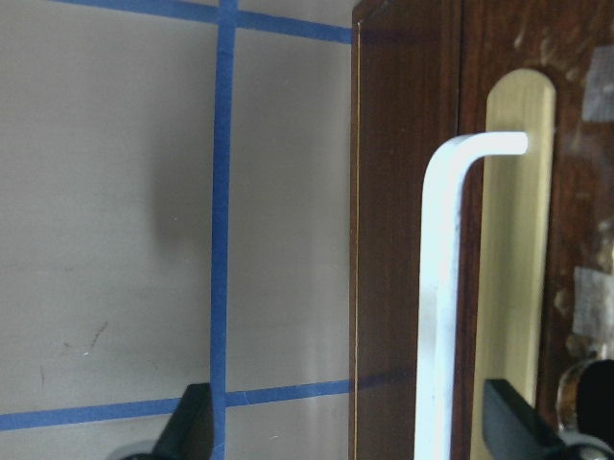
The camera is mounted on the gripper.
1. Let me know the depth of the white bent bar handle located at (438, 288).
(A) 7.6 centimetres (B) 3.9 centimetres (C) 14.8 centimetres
(C) 14.8 centimetres
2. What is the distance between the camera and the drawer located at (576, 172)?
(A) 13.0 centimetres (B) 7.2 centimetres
(A) 13.0 centimetres
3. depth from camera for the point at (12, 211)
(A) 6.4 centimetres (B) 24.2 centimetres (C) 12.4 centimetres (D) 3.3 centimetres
(B) 24.2 centimetres
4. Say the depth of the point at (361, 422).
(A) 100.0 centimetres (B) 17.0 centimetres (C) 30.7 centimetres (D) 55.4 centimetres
(C) 30.7 centimetres
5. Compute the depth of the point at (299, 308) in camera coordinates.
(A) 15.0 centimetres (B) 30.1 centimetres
(B) 30.1 centimetres
